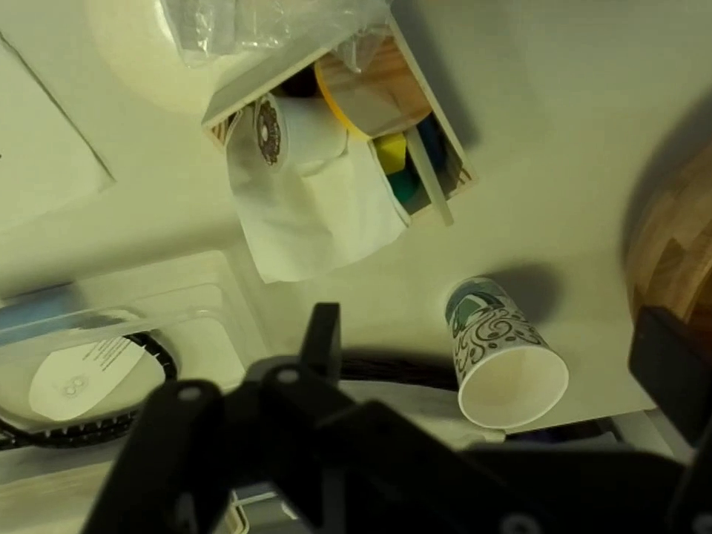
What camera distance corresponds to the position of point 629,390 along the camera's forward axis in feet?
2.000

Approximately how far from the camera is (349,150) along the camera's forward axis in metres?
0.354

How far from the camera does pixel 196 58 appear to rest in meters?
0.356

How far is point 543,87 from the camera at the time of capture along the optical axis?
40.1cm

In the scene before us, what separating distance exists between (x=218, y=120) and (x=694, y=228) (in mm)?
311

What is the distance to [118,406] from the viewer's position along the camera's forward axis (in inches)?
21.00

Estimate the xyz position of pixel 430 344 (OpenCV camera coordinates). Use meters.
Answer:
(0.075, 0.077, 0.538)

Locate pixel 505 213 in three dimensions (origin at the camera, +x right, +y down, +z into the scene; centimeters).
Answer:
(12.8, -4.5, 46.0)

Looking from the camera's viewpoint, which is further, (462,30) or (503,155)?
(503,155)

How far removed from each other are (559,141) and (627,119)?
0.180 feet

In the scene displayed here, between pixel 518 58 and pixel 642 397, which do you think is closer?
pixel 518 58

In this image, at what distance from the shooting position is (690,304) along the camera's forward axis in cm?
34.5

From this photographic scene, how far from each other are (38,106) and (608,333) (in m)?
0.536

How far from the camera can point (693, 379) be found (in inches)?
4.88

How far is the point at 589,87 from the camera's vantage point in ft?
1.324

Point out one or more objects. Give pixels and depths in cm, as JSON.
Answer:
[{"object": "cup", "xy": [508, 370], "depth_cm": 44.4}]

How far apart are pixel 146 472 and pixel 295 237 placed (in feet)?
0.916

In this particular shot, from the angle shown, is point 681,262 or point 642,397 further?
point 642,397
